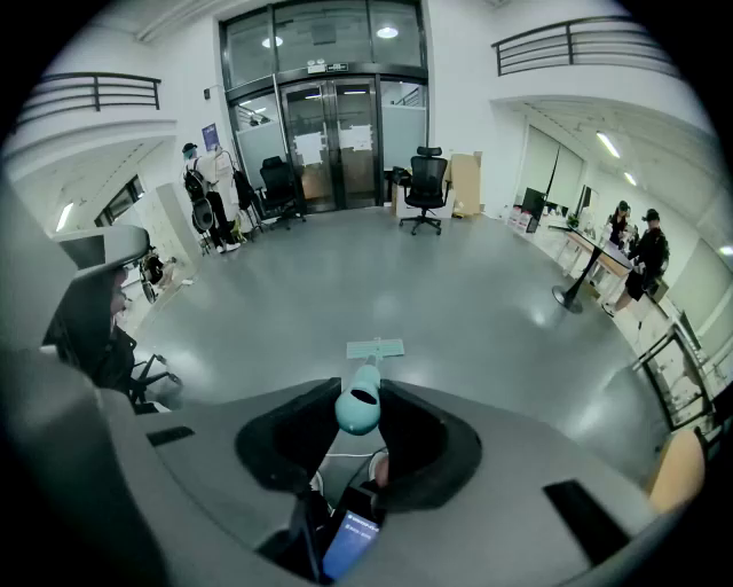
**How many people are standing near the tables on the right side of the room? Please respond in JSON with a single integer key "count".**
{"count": 2}

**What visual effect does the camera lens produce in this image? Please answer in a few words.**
Wide fisheye distortion with dark corners.

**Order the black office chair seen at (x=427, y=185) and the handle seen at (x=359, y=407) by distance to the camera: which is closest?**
Closer: the handle

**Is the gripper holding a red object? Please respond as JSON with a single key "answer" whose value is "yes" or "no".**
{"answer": "no"}

